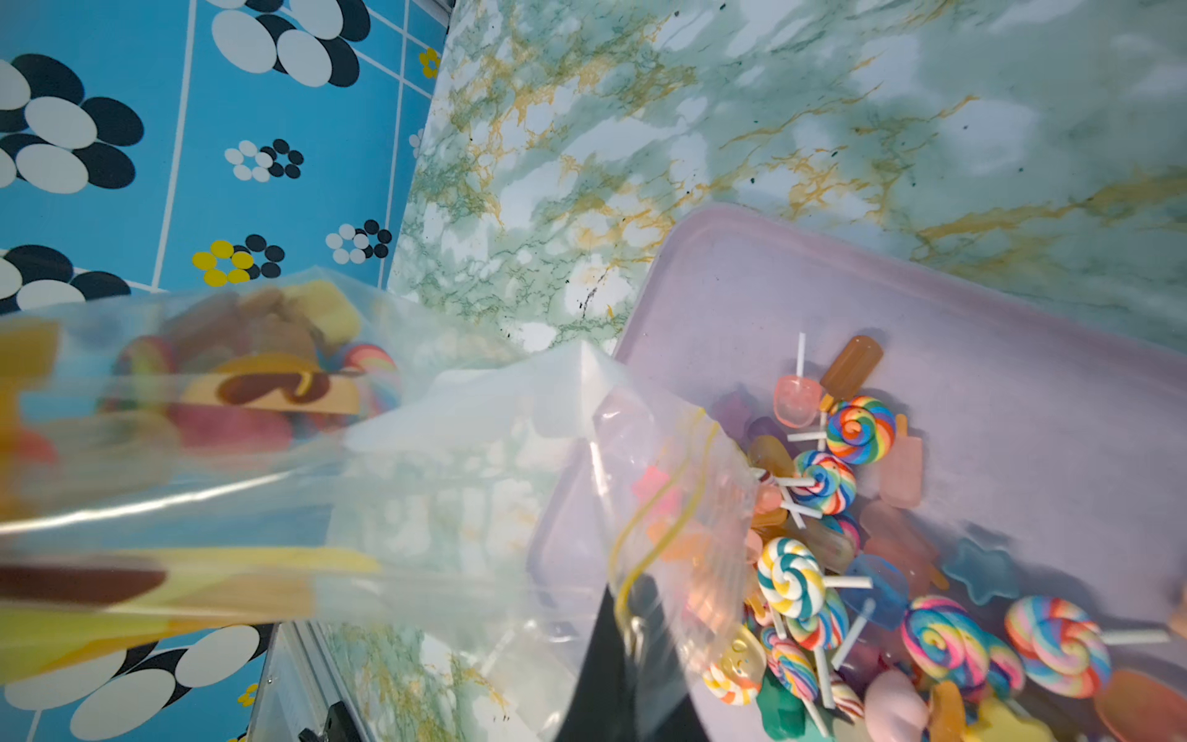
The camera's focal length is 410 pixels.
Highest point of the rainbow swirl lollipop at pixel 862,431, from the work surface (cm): 1.6
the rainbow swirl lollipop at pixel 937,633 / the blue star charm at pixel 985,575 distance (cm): 3.0
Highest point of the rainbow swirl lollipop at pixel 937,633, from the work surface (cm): 3.0
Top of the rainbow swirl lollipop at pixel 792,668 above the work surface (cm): 3.0
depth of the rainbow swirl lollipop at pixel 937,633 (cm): 14.6
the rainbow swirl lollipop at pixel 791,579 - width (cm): 2.5
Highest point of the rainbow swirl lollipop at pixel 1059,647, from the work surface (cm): 1.7
